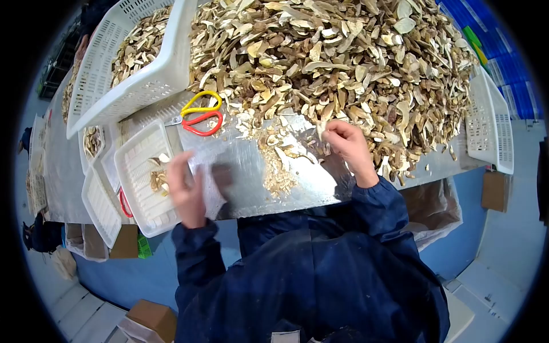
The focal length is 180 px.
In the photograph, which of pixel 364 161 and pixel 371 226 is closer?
pixel 364 161

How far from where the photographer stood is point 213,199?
1.272ft

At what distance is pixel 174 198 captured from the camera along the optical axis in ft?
0.881

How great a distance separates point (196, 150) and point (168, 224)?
214 millimetres

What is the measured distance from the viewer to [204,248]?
278 millimetres

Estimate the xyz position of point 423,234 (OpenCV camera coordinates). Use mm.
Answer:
(552, 208, 509)

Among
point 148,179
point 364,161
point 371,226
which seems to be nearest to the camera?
point 364,161

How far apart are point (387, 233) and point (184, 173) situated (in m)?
0.408

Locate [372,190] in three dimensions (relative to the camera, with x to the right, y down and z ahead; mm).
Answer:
(167, 16, 301)

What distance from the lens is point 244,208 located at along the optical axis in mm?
399

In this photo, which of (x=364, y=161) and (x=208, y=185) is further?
(x=208, y=185)

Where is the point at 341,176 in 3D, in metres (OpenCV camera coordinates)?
(0.134, -0.014, 0.398)

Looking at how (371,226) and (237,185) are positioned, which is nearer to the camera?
(371,226)

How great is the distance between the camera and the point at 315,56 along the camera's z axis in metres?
0.247

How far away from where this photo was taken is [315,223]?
16.96 inches

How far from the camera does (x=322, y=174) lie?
0.394 metres

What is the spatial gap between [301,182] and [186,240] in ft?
0.883

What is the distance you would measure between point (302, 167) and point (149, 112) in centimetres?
44.0

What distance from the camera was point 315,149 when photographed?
384mm

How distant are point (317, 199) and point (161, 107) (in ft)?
1.539

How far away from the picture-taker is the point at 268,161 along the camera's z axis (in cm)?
38.0

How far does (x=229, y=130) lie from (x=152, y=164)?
22.9 cm

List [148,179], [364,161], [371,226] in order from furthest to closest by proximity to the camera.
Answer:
[148,179] > [371,226] > [364,161]
